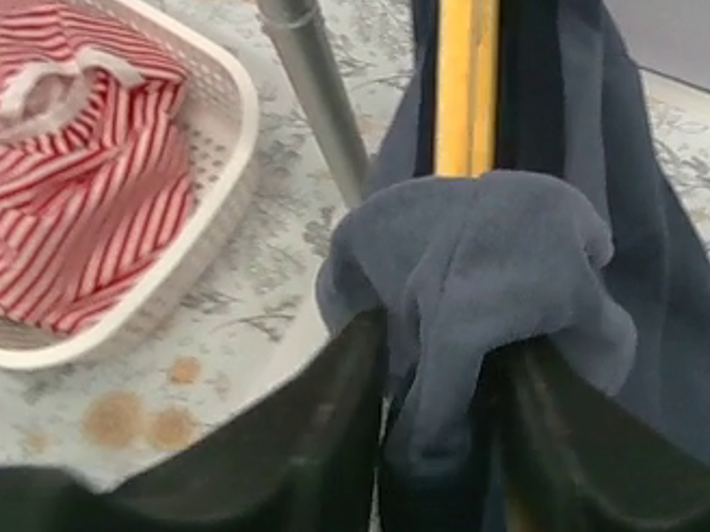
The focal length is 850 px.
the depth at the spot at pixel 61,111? about 55.1 centimeters
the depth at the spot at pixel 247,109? about 53.9 centimeters
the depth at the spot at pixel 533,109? about 15.7 centimeters
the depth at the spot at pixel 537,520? about 8.9 centimeters
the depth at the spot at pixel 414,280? about 11.9 centimeters
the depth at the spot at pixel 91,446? about 57.7 centimeters
